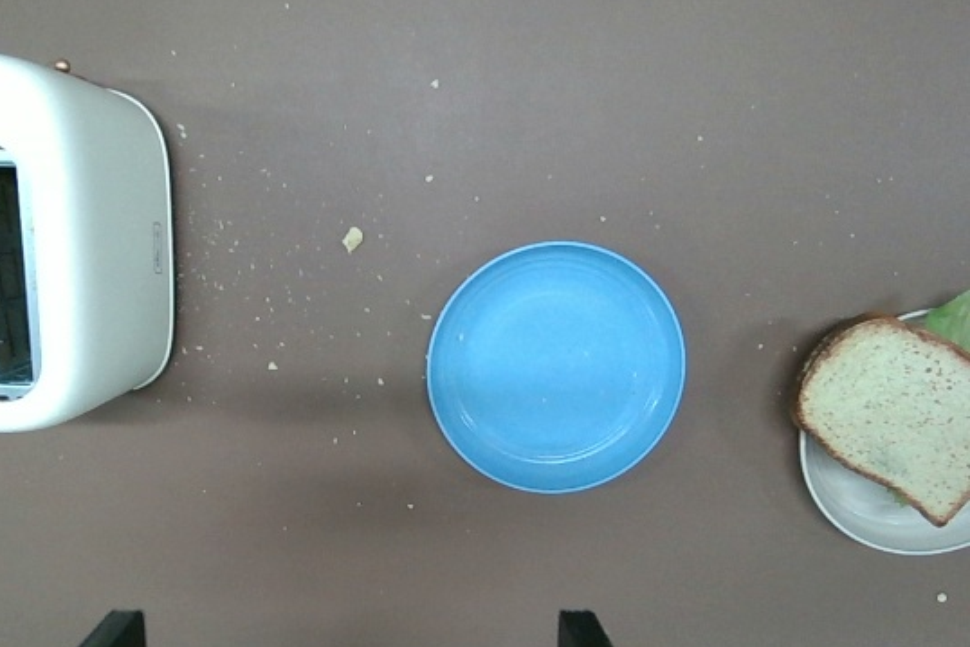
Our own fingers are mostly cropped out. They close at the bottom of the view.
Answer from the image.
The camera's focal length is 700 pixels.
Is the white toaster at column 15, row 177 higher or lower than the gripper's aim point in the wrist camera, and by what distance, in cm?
15.1 centimeters up
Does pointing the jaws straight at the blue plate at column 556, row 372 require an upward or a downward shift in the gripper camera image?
up
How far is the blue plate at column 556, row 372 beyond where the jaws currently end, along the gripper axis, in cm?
40.1 centimeters
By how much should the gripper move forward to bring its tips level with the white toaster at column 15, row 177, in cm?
27.0 centimeters
